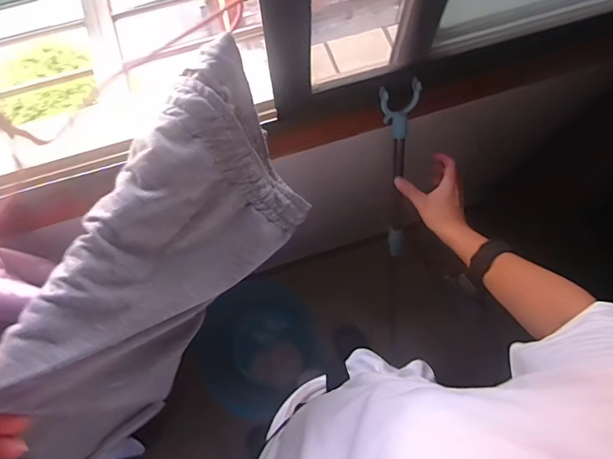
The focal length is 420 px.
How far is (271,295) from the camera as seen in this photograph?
152.9 cm

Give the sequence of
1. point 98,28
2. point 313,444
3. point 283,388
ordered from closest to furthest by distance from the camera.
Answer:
point 313,444 → point 98,28 → point 283,388

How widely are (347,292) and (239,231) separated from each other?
1.129 metres

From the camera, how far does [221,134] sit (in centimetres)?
32.3

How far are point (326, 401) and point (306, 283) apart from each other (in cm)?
103.0

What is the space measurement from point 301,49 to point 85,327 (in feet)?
1.210

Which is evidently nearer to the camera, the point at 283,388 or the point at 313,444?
the point at 313,444

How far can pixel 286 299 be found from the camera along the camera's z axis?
1532 mm

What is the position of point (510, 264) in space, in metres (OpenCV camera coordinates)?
(0.257, 0.044, 0.521)

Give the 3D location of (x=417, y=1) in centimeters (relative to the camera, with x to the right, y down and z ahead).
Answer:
(12.8, -26.2, 47.8)

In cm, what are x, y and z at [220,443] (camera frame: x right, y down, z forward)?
(-25.3, 63.5, 124.4)

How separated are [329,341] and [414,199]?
38.34 inches

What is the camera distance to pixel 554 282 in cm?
48.2

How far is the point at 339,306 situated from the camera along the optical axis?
148.8 cm

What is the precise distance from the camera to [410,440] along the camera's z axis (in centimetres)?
29.2

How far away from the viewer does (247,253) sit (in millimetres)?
385

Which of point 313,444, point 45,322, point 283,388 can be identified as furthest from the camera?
point 283,388

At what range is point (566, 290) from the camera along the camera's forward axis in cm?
46.9

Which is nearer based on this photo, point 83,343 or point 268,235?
point 83,343

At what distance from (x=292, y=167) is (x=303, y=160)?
0.153 ft

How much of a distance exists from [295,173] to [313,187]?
0.078 m

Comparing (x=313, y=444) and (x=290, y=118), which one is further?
(x=290, y=118)

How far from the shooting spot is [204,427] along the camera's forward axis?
4.057 feet
